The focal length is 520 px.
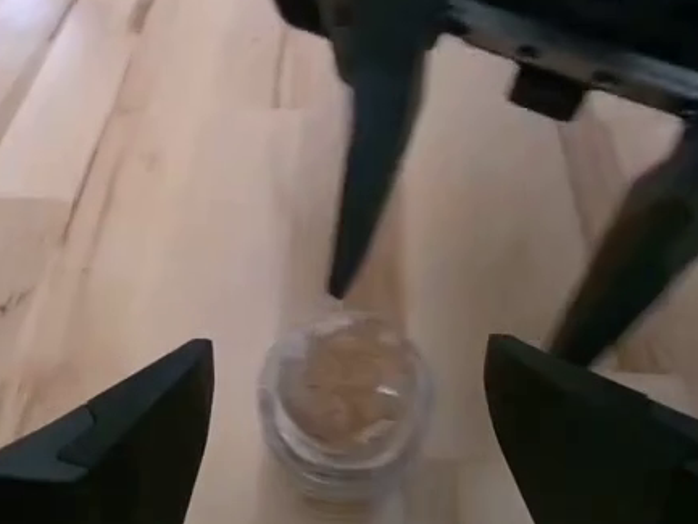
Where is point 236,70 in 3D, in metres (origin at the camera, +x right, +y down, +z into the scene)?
(-0.056, -0.095, 0.256)

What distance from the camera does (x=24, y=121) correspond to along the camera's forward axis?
230 millimetres

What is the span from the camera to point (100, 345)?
0.566 ft

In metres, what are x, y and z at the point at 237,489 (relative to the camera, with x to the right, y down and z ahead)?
(-0.033, 0.067, 0.151)

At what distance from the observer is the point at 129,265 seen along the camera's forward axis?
0.191 meters

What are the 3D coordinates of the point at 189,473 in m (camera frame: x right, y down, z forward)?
(-0.028, 0.037, 0.088)

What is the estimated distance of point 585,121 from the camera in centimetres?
24.6

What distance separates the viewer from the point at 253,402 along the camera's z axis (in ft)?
0.543

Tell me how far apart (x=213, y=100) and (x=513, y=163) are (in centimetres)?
13.8

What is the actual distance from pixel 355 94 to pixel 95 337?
120 millimetres

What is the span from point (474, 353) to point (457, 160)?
0.089 meters

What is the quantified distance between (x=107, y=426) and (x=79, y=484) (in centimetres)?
1.2

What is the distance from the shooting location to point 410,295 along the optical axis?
191 mm

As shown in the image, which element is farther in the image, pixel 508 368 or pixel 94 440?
pixel 508 368

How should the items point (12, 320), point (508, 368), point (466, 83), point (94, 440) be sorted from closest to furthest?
point (94, 440)
point (508, 368)
point (12, 320)
point (466, 83)

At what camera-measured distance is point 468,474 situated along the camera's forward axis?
158 mm

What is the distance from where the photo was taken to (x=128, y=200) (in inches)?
8.17

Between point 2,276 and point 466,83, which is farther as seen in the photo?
point 466,83

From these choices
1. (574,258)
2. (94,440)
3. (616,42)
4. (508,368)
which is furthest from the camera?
(574,258)

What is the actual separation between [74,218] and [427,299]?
142mm

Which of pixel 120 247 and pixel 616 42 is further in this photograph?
pixel 120 247

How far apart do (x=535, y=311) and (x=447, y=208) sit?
0.173 feet

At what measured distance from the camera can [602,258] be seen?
0.139 metres
